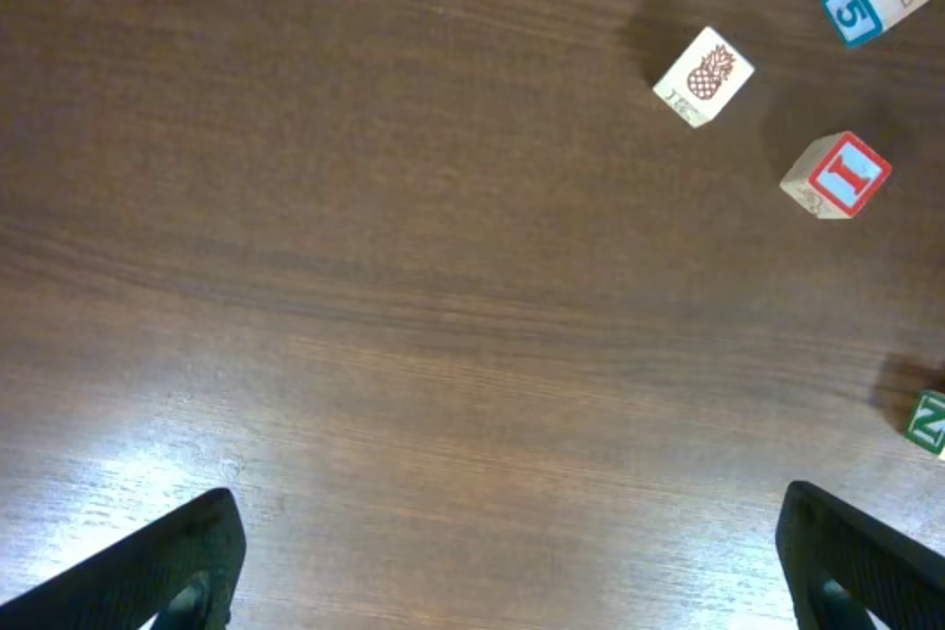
Query: Before I pick it up, is the red-bordered block at (x=849, y=175) wider than 6 cm? True or false?
Result: False
